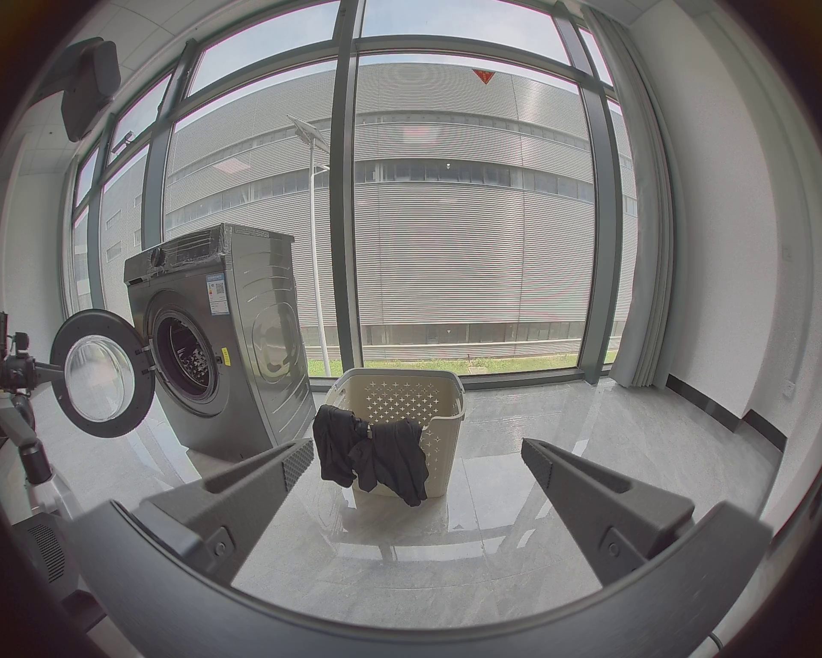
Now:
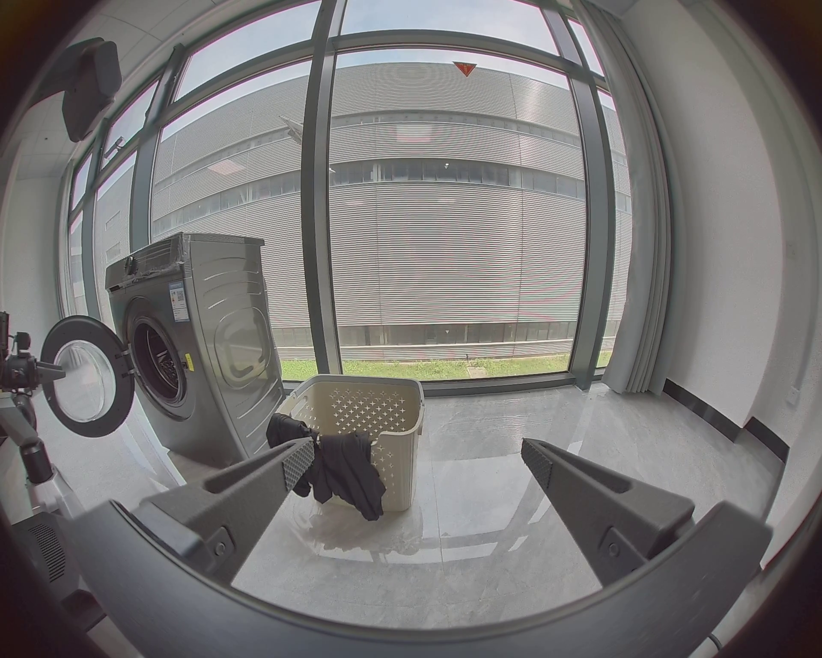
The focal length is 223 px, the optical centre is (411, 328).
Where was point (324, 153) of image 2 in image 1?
[350, 150]
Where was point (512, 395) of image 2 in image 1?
[526, 389]
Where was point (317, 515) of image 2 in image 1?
[351, 508]
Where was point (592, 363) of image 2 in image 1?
[600, 359]
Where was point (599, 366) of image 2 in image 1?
[606, 363]
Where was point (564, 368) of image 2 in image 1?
[572, 364]
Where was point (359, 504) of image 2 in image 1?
[403, 490]
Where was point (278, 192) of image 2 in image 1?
[302, 190]
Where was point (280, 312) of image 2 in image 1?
[303, 309]
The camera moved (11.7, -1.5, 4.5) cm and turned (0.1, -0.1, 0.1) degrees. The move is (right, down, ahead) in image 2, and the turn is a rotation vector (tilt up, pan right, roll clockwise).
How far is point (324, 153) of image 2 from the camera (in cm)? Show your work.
Match in image 1: (350, 150)
Lens distortion: too large to triangulate
Depth by eye ≈ 84.5 cm
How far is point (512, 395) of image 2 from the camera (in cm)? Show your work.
Match in image 1: (526, 389)
Lens distortion: too large to triangulate
Depth by eye ≈ 115.1 cm
